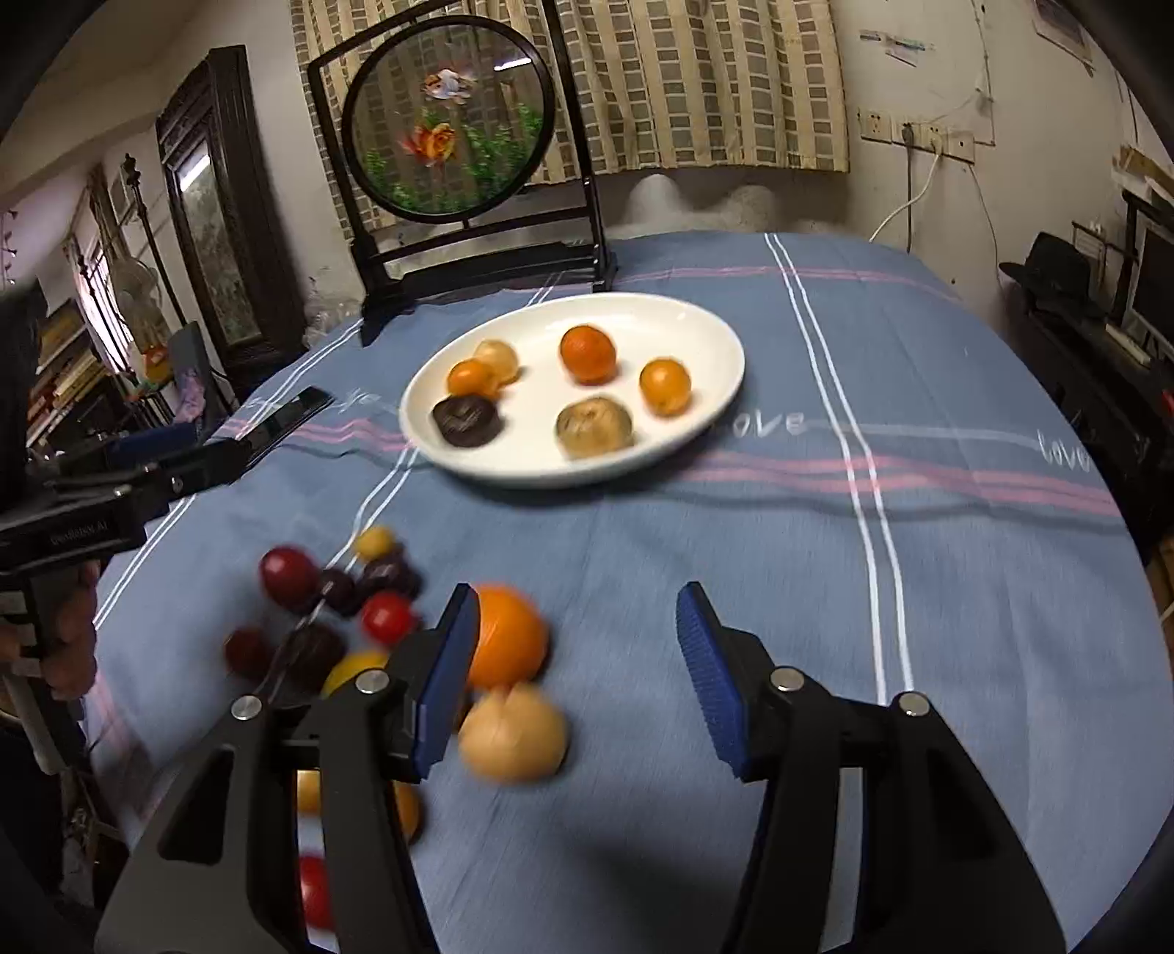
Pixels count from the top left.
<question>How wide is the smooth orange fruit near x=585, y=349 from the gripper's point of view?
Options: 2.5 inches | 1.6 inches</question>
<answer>1.6 inches</answer>
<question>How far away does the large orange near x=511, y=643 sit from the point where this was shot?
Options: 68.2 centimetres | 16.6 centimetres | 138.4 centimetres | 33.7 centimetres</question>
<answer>16.6 centimetres</answer>
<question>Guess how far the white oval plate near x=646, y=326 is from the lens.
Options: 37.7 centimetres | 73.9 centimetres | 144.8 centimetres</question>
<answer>37.7 centimetres</answer>
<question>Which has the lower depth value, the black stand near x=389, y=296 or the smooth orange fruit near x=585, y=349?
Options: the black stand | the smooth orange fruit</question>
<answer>the smooth orange fruit</answer>
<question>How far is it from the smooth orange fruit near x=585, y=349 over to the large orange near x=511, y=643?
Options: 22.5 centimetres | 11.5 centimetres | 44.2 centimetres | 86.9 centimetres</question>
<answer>22.5 centimetres</answer>
